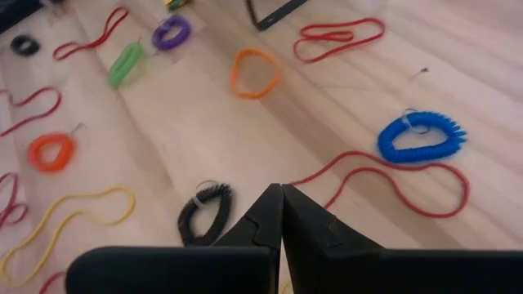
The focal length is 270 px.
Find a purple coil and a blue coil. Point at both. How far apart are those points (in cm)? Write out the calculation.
Purple coil: at (175, 20), depth ≈ 34.2 cm
Blue coil: at (427, 118), depth ≈ 20.2 cm
Offset across the image ≈ 27.9 cm
Depth offset = 34.2 − 20.2 = 14.0 cm
Straight-line distance = √(offset across the image² + depth offset²) = √(27.9² + 14.0²) = 31.2 cm
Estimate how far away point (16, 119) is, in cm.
33.6
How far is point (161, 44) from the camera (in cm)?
32.7
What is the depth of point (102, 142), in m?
0.283
